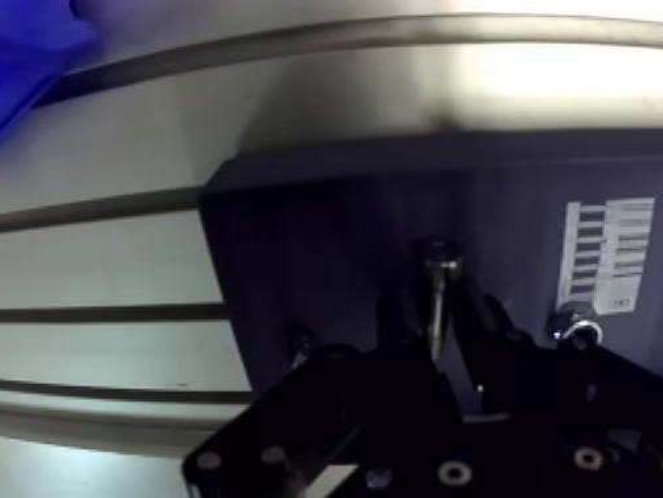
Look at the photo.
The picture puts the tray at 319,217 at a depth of 0.172 meters.
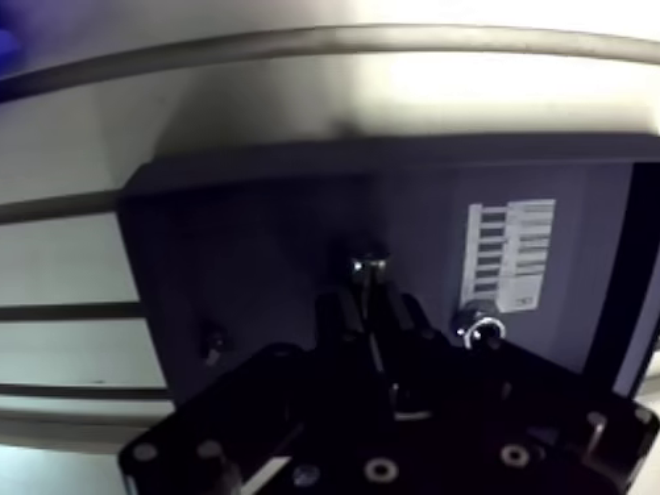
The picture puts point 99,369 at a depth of 0.214 meters.
